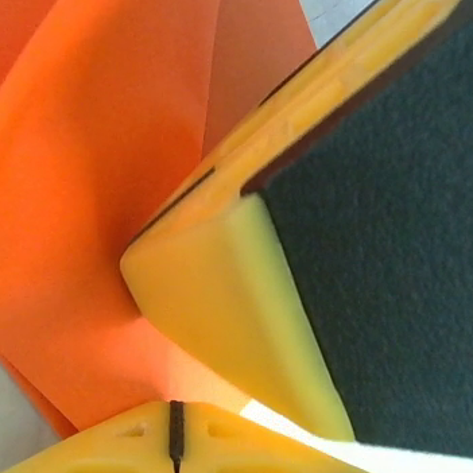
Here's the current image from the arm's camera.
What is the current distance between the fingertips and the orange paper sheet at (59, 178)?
0.049 metres in a straight line.

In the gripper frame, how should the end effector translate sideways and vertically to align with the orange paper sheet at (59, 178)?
The gripper should go 0.018 metres to the left and 0.044 metres up.

